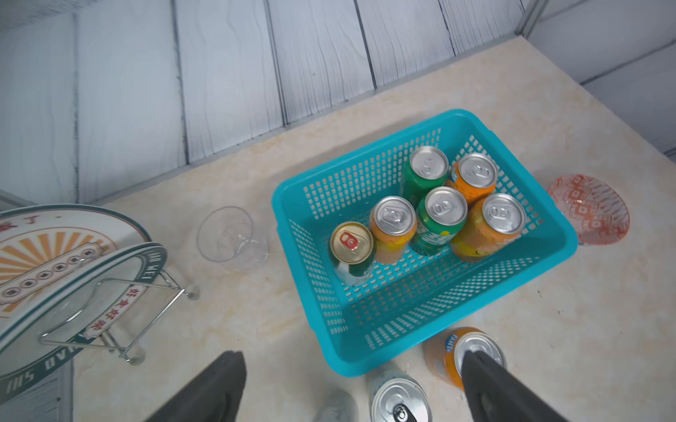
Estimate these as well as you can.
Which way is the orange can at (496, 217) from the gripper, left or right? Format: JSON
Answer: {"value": "right"}
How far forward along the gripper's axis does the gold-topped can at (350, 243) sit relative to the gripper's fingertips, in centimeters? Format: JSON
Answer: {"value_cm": 19.1}
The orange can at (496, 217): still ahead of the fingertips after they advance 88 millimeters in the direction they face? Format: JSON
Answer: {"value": true}
